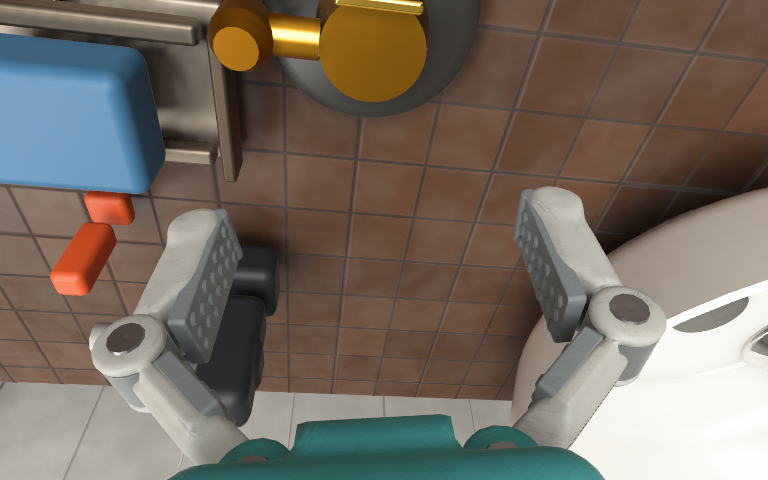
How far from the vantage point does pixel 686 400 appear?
0.551 metres

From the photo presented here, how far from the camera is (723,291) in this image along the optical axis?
0.254 meters

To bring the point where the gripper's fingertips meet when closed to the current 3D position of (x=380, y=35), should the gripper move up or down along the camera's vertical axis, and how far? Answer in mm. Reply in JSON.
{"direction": "up", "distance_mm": 92}

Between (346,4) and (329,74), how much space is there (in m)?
0.037

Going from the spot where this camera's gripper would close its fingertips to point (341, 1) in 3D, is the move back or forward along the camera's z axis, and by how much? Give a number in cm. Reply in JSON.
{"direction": "forward", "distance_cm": 9.0}

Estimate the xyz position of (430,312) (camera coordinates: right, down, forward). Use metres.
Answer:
(0.045, 0.070, 0.465)

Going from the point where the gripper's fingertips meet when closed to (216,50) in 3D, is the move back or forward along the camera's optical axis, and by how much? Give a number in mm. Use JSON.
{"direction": "forward", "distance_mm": 95}

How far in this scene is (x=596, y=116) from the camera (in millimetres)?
323

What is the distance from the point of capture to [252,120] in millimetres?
317

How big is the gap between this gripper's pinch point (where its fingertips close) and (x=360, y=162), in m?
0.229

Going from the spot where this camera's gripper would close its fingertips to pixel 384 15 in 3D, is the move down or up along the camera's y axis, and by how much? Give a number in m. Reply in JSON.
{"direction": "up", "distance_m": 0.098}

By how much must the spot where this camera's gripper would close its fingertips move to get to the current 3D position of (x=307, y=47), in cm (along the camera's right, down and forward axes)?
(-3.4, -8.7, 10.8)

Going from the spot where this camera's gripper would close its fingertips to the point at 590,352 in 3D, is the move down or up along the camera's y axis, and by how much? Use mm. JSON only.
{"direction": "down", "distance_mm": 24}

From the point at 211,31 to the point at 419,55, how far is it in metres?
0.096

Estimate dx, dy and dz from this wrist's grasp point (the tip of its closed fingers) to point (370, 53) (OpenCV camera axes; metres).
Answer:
(-0.004, -0.085, 0.112)

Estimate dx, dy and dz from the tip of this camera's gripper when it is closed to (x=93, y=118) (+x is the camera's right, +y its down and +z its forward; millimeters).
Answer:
(-135, -52, 106)

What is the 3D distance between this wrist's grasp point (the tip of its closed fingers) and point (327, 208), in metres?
0.255

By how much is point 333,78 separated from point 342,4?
0.124 feet

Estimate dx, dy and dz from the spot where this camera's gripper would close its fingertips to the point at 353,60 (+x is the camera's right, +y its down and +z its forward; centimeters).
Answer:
(-1.3, -8.3, 11.4)

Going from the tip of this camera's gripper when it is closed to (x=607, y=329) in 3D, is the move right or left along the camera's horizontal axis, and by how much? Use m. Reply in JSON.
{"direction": "right", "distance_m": 0.041}
